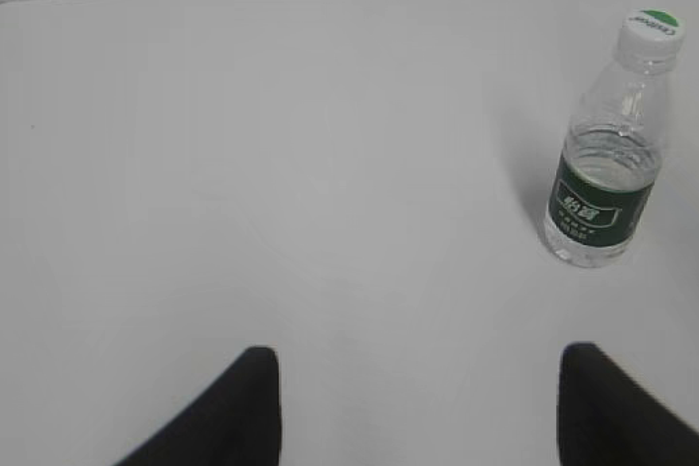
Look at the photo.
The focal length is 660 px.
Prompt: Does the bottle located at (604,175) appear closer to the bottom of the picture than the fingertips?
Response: No.

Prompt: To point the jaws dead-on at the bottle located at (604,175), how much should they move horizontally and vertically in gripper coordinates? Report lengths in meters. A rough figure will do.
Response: Right 0.11 m, down 0.05 m.

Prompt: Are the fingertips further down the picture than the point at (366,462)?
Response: No.

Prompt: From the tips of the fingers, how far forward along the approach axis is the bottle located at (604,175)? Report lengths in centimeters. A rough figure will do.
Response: 26 cm.

